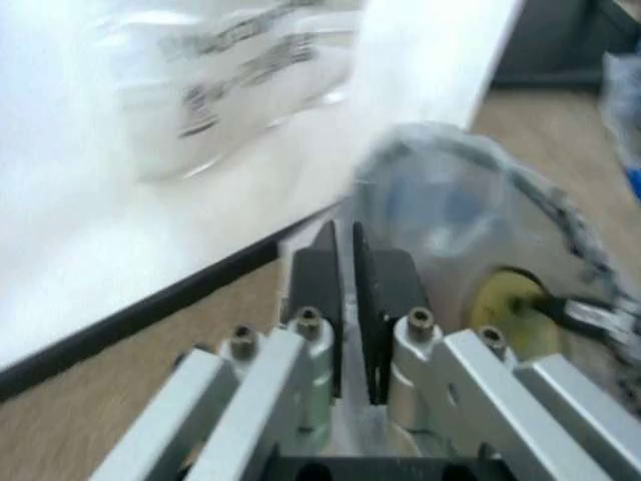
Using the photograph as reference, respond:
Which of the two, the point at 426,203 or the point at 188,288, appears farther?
the point at 188,288

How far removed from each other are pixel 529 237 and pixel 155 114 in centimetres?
34.6

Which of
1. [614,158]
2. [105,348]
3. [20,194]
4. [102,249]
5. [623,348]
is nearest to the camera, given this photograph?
[623,348]

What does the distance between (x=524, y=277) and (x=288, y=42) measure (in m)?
0.31

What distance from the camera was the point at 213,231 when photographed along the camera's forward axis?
499 millimetres

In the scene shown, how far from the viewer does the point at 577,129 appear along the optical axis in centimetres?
90.2

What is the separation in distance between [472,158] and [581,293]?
119 millimetres

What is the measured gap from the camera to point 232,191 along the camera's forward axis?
1.550ft

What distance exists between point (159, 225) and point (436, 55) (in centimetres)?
47.9

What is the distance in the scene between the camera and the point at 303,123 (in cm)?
47.1

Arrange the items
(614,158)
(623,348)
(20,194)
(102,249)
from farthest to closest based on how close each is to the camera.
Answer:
(614,158)
(102,249)
(20,194)
(623,348)

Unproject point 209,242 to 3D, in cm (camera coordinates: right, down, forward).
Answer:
(-16.7, -0.1, 50.5)

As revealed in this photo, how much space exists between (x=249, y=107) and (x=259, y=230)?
201 millimetres

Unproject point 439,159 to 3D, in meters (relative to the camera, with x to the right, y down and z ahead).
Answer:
(0.099, -0.050, 0.262)

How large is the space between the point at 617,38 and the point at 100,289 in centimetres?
146.1

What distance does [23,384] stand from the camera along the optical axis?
457 millimetres

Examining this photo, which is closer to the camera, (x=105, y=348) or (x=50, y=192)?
(x=50, y=192)

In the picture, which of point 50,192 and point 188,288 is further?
point 188,288

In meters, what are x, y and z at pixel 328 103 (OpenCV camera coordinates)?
(0.016, -0.152, 0.475)

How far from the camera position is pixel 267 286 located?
587 millimetres

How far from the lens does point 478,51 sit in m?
0.60

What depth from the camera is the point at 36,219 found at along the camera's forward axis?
343 mm

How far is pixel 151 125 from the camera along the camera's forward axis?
308 millimetres
